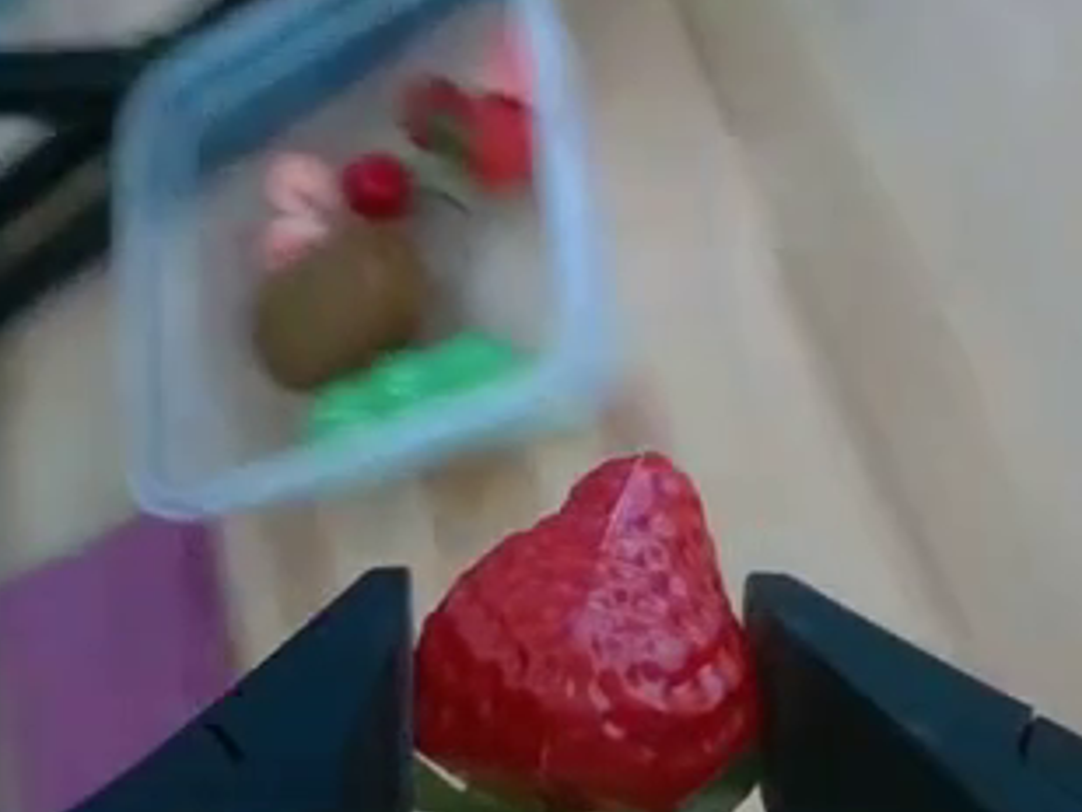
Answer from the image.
Estimate the glossy red strawberry at (586, 715)'s real width, not how big it looks in the image. -> 1.1 inches
